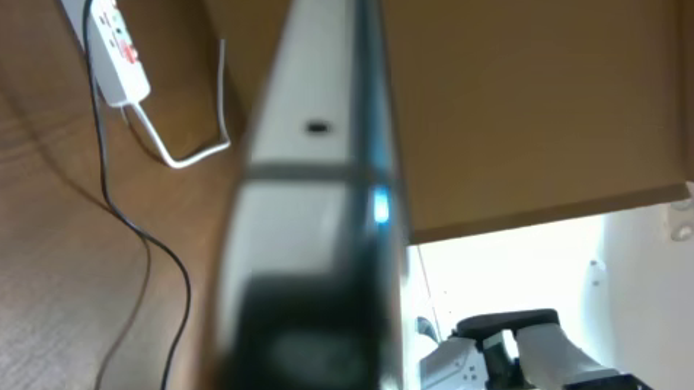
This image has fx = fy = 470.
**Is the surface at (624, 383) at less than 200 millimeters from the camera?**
No

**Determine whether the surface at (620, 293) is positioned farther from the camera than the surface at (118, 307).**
Yes

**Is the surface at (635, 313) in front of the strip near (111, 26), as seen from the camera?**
No

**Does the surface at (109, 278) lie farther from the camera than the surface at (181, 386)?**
No

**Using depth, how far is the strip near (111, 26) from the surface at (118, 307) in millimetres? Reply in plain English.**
Close to 280 millimeters.

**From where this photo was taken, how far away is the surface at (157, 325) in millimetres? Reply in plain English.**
Maybe 479 millimeters.

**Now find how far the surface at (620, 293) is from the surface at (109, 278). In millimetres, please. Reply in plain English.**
About 3377 millimeters.

